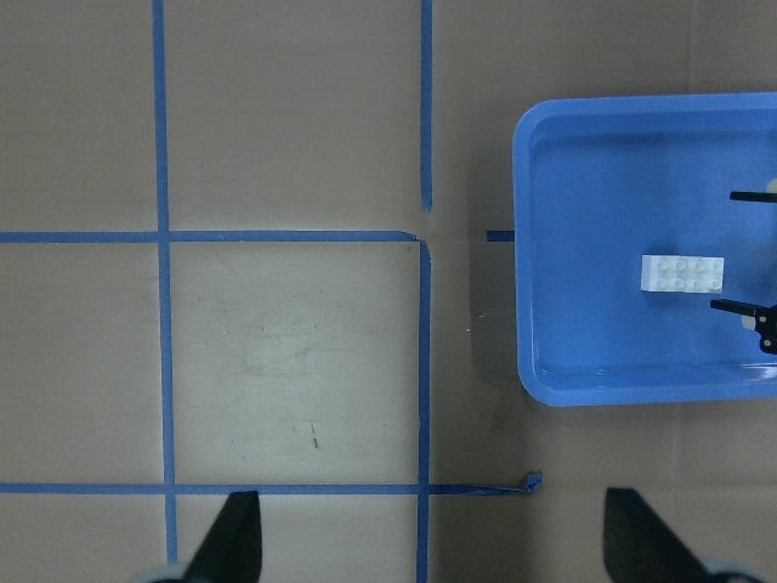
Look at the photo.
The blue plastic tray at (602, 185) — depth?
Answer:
515 millimetres.
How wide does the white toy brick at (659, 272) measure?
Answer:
31 millimetres or so.
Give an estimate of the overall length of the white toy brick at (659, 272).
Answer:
It's 69 millimetres long.
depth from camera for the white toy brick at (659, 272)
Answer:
Around 502 millimetres.
